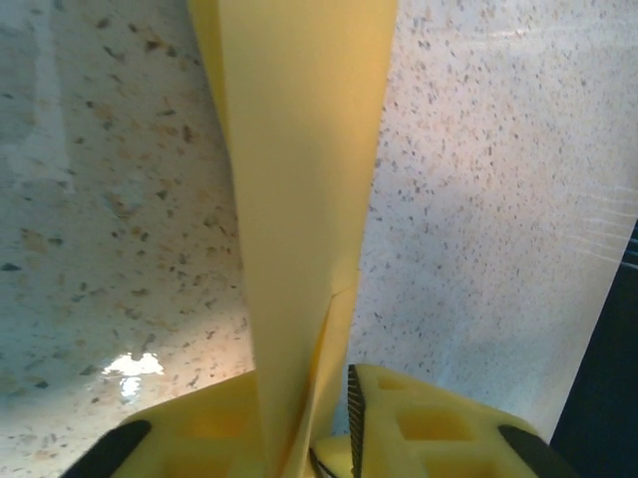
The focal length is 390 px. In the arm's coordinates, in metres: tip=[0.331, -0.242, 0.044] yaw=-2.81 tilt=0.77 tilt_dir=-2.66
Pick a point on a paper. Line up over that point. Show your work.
Paper: at (302, 65)
Spot straight below the gripper: (246, 323)
Gap right in the image ≈ 0.016 m
Gap up in the image ≈ 0.071 m
Image right, in the arm's axes = (cos(yaw), sin(yaw)) = (cos(-2.81), sin(-2.81)) = (-0.946, -0.326)
Image up, in the arm's axes = (-sin(yaw), cos(yaw)) = (0.326, -0.946)
Move = gap right × image right + gap up × image up = 0.016 × (-0.946, -0.326) + 0.071 × (0.326, -0.946) = (0.008, -0.072) m
New position = tip + move = (0.331, -0.242) + (0.008, -0.072) = (0.339, -0.314) m
Length of the move = √(0.008² + (-0.072)²) = 0.072 m
Lined up already (within 0.02 m)? 0.072 ≥ 0.02, so no
